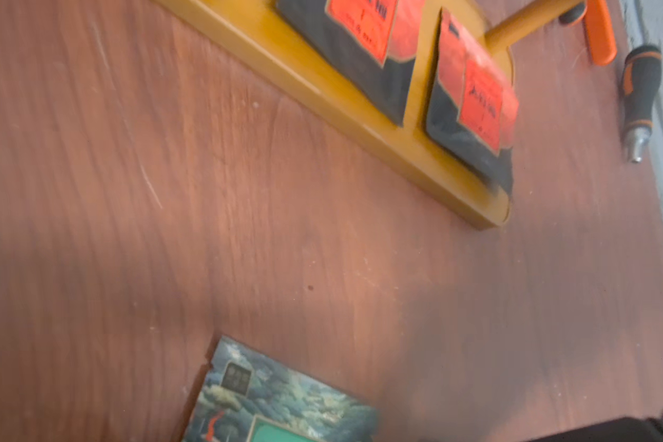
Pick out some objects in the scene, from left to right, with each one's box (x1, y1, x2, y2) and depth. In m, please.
red black tea packet: [425, 9, 518, 195]; 0.202 m
orange black tool: [622, 44, 661, 163]; 0.417 m

